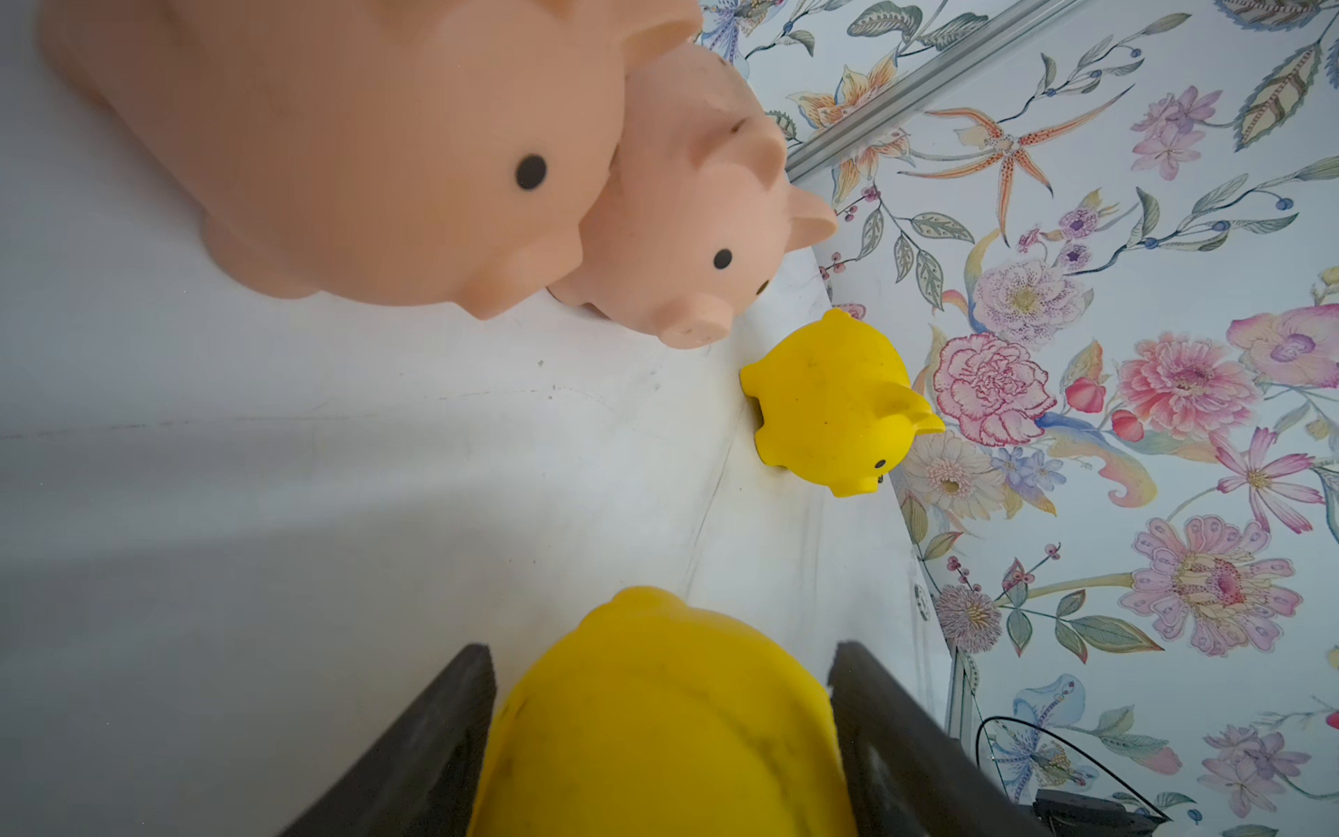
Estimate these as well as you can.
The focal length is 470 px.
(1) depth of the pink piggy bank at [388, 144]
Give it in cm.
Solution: 7.8 cm
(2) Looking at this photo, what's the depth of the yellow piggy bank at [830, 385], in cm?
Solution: 29.7 cm
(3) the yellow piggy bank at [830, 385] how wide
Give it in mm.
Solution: 109 mm
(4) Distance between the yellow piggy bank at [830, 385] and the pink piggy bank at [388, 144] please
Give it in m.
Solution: 0.267 m
